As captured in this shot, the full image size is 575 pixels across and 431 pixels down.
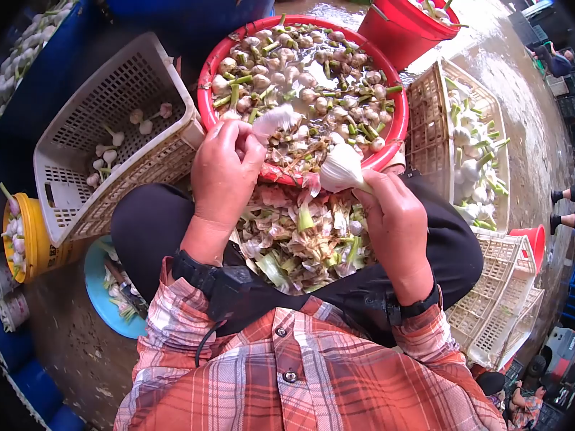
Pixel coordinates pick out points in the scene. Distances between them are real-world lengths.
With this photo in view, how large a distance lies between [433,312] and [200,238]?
11.51 inches

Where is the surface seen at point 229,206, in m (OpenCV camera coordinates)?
(-0.061, -0.010, 0.228)

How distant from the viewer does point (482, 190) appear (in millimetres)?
436

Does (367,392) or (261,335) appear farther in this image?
(261,335)

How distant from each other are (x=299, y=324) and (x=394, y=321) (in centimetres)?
12.6

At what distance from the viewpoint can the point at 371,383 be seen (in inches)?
5.83

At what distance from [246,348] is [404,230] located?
227mm

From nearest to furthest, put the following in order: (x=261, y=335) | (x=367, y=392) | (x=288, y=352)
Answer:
(x=367, y=392)
(x=288, y=352)
(x=261, y=335)

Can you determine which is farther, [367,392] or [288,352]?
[288,352]

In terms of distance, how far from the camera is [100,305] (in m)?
0.536

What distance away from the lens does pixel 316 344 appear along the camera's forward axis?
0.225 meters

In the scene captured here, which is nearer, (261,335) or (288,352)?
(288,352)

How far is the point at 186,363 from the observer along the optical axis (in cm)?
20.5

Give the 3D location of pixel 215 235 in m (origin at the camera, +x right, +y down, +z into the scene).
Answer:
(-0.076, 0.021, 0.226)

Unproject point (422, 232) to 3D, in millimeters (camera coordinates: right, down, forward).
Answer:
(157, 19, 223)

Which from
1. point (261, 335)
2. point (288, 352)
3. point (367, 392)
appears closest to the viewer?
point (367, 392)

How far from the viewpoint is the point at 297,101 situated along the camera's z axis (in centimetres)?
54.1

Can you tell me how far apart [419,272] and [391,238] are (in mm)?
59

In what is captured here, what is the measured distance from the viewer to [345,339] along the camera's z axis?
220 millimetres

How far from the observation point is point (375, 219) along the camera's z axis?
0.815 feet

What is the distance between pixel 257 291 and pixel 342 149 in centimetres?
26.9

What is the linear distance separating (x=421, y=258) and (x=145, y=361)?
35.3cm

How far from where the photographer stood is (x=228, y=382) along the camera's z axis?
16.1cm
